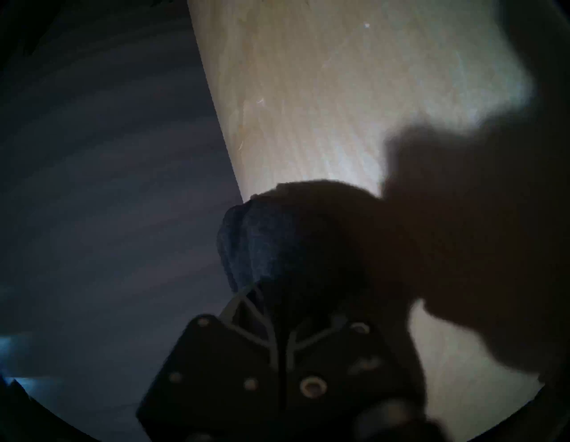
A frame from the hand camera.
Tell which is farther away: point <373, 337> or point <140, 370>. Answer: Point <140, 370>
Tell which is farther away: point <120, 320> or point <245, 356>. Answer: Point <120, 320>
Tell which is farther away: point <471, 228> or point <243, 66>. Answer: Point <243, 66>
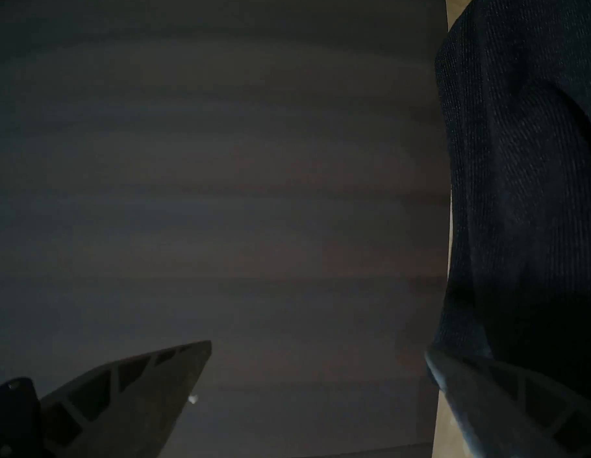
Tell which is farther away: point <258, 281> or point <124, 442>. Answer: Point <258, 281>
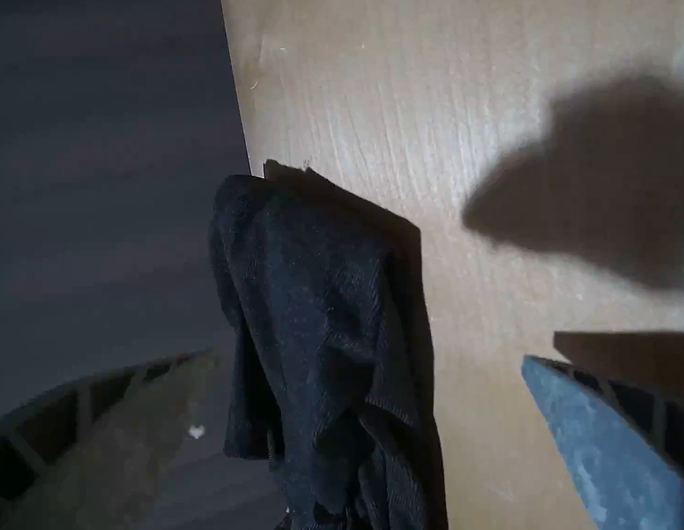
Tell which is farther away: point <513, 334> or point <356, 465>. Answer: Point <356, 465>
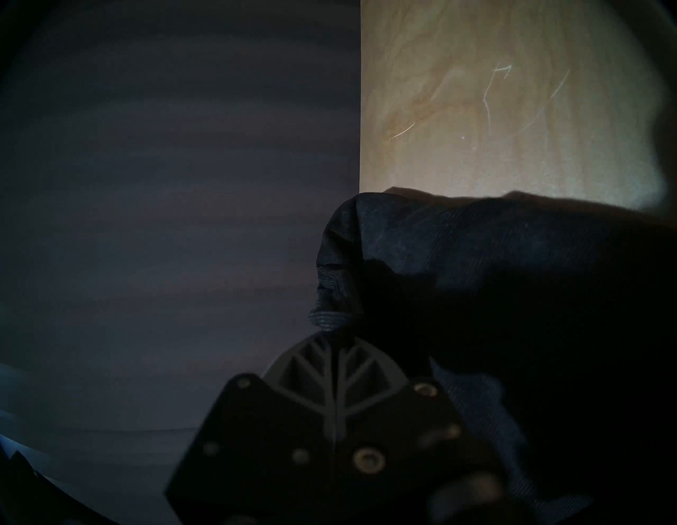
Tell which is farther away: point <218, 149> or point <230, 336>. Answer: Point <230, 336>
